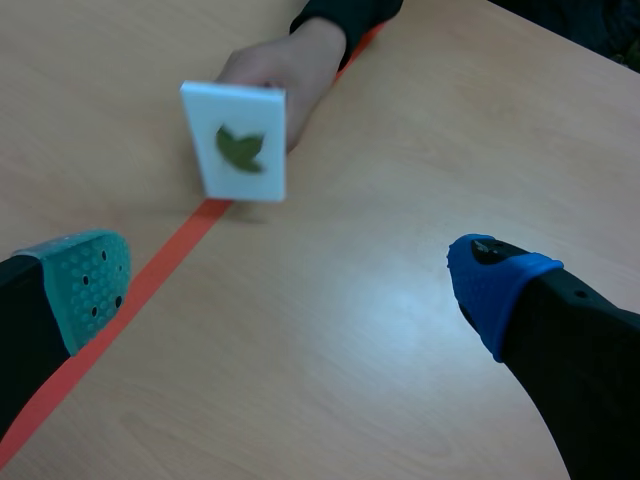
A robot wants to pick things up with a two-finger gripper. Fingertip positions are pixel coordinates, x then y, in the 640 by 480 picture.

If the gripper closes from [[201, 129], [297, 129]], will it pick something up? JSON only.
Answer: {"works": false, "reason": "finger_hits_object"}

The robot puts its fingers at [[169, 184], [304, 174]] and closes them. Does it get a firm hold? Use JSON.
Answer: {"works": false, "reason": "misses"}

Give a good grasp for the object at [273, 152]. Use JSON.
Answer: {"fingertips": [[171, 137], [300, 134]]}

